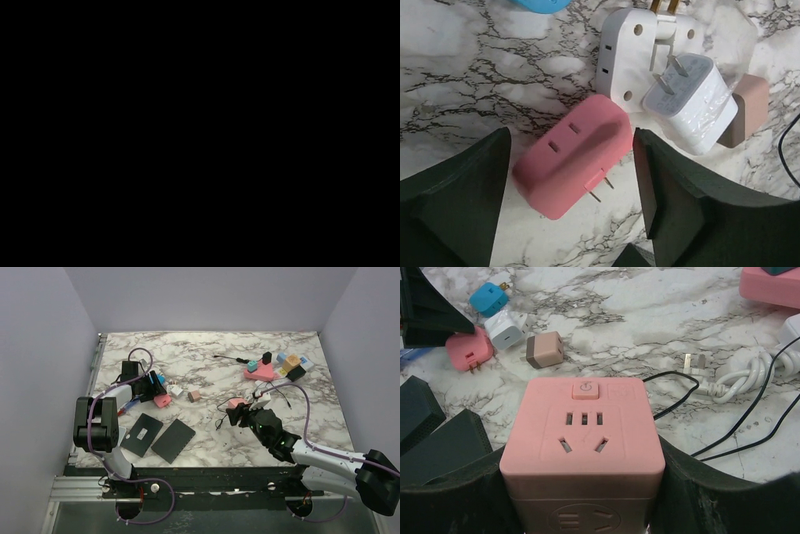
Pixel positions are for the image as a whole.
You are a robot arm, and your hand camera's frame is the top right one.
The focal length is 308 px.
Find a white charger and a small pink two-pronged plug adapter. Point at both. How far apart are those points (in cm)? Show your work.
White charger: at (691, 101), depth ≈ 15.5 cm
Small pink two-pronged plug adapter: at (570, 156), depth ≈ 15.2 cm
Gap across the image ≈ 6.7 cm
Depth gap = 15.5 - 15.2 = 0.3 cm
Total distance = √(gap across the image² + depth gap²) = √(6.7² + 0.3²) = 6.7 cm
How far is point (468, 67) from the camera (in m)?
0.14
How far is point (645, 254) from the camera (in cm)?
23.5
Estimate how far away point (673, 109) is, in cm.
15.7
